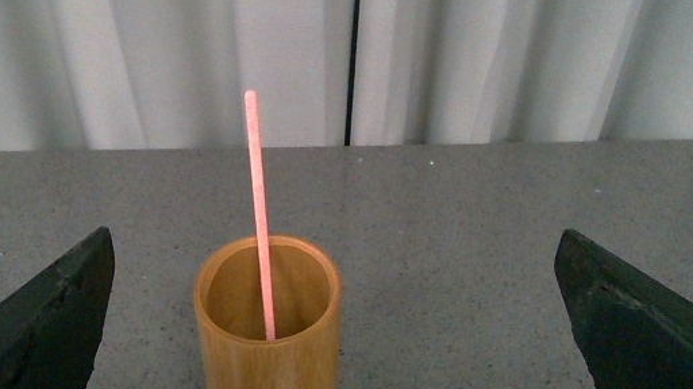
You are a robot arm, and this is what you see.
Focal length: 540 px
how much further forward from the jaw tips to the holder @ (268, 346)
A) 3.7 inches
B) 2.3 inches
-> A
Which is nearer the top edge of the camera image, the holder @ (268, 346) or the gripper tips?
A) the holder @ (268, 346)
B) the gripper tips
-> B
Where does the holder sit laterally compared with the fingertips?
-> left 0.6 inches
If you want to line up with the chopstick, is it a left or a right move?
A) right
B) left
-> B
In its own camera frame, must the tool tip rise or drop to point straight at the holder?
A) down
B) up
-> A
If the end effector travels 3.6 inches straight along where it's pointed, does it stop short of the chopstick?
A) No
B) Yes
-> B
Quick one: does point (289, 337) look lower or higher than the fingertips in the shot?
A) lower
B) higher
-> A
